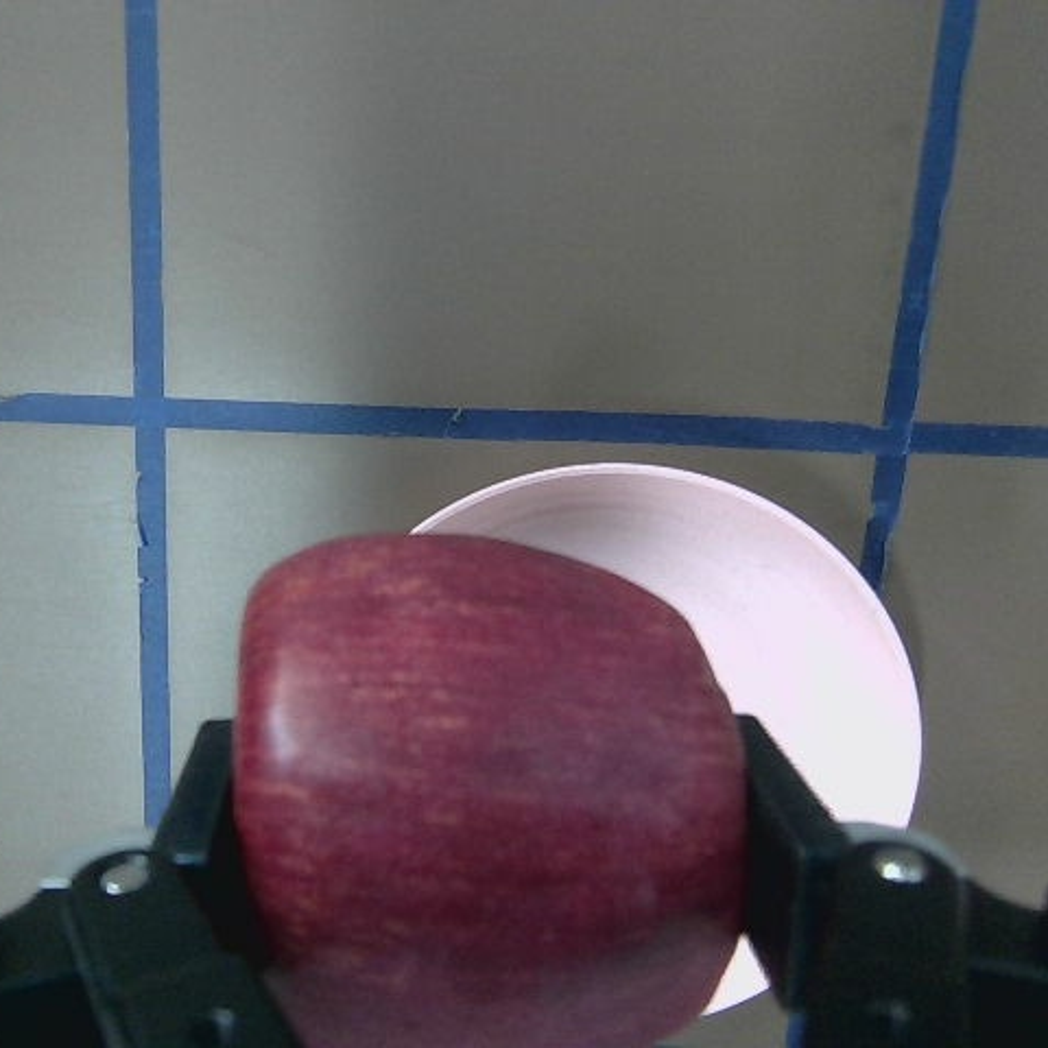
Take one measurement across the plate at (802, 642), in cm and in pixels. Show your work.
Physical size ≈ 14.8 cm
Opposite edges: (533, 474), (921, 738)
Size in the image = √((921 - 533)² + (738 - 474)²) = 469 px
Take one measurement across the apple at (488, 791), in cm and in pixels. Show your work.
Physical size ≈ 6.3 cm
Opposite edges: (234, 791), (743, 791)
Size in the image = 743 - 234 = 509 px
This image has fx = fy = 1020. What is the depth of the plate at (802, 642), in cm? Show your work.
Depth = focal length × physical size / size in the image = 1020 × 14.8 / 469 = 32.2 cm
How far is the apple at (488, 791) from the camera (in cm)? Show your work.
Depth = focal length × physical size / size in the image = 1020 × 6.3 / 509 = 12.6 cm
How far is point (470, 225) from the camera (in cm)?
31.5
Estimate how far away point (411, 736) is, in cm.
12.0
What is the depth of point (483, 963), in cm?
11.6
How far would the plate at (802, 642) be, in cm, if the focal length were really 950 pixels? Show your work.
Depth = focal length × physical size / size in the image = 950 × 14.8 / 469 = 30.0 cm
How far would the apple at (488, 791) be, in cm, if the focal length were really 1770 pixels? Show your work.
Depth = focal length × physical size / size in the image = 1770 × 6.3 / 509 = 21.9 cm
